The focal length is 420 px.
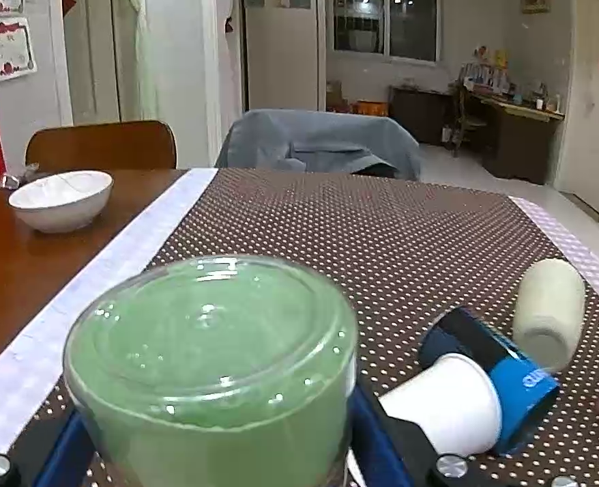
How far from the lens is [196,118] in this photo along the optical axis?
233.7cm

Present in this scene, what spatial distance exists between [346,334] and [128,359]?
0.048 m

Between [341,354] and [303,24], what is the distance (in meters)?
3.916

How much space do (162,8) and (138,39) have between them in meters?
0.236

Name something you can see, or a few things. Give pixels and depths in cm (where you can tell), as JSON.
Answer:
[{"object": "clear cup", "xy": [218, 419]}, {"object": "dotted tablecloth", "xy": [355, 241], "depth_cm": 56.5}]

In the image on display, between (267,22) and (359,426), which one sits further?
(267,22)

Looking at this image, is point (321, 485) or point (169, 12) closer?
point (321, 485)

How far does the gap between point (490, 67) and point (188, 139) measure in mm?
4106

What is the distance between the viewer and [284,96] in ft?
12.346

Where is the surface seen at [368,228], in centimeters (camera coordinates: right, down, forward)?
(10.1, -2.2, 60.6)

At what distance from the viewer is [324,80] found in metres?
3.725

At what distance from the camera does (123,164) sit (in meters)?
0.969

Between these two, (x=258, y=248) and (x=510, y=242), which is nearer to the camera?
(x=258, y=248)

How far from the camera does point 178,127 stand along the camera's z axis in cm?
233.8

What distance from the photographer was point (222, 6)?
7.553 feet

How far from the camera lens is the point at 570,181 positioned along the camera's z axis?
3.565 metres

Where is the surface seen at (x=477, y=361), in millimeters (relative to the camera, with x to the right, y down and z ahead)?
(130, 80, 274)

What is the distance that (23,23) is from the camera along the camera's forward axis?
3.368ft
